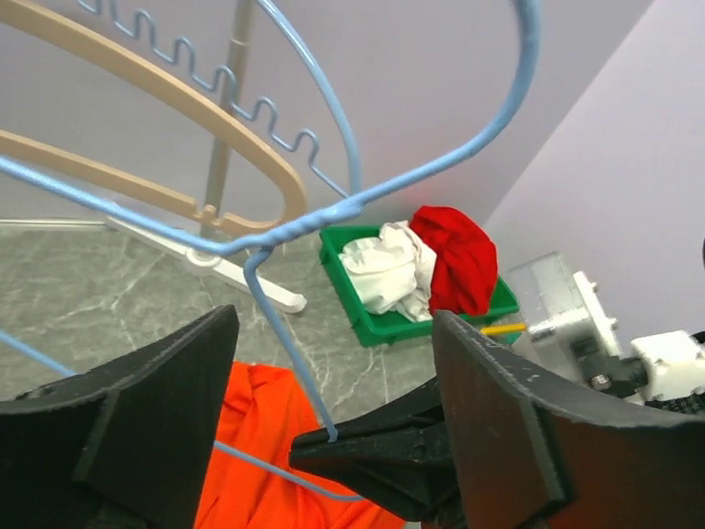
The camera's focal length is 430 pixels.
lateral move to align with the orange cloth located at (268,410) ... Left 10cm
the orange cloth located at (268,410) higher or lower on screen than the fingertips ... Lower
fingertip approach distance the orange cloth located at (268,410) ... 12cm
